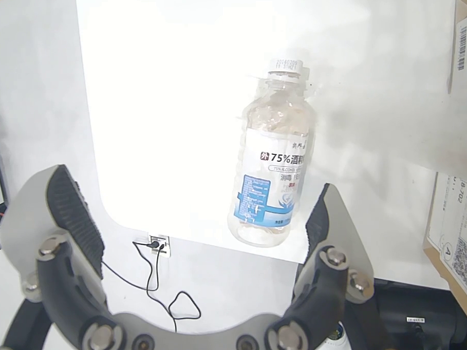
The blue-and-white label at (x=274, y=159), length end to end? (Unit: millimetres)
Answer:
Maybe 87mm.
